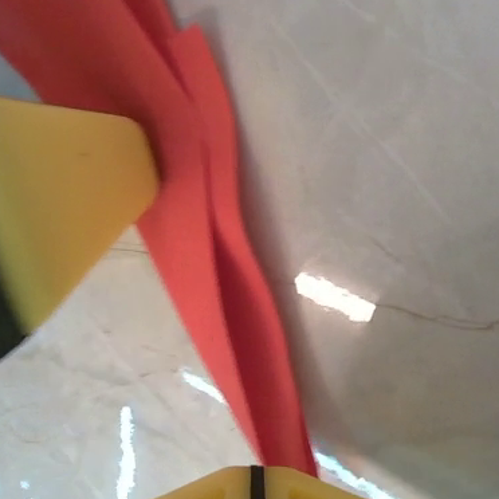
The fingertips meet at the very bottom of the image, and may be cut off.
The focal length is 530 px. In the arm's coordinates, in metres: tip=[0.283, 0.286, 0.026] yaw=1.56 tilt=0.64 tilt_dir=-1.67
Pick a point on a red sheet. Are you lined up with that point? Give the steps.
Red sheet: at (93, 39)
Spot straight below the gripper: (300, 451)
Offset right in the image ≈ -0.047 m
Offset up in the image ≈ 0.074 m
Image right, in the arm's axes = (cos(yaw), sin(yaw)) = (cos(1.56), sin(1.56)) = (0.011, 1.000)
Image up, in the arm's axes = (-sin(yaw), cos(yaw)) = (-1.000, 0.011)
Move = offset right * image right + offset up * image up = -0.047 * (0.011, 1.000) + 0.074 * (-1.000, 0.011) = (-0.075, -0.046) m
Goal = tip + move = (0.283, 0.286) + (-0.075, -0.046) = (0.208, 0.240) m
Length of the move = sqrt((-0.075)^2 + (-0.046)^2) = 0.088 m
Lined up (within 0.02 m)? 0.088 >= 0.02, so no
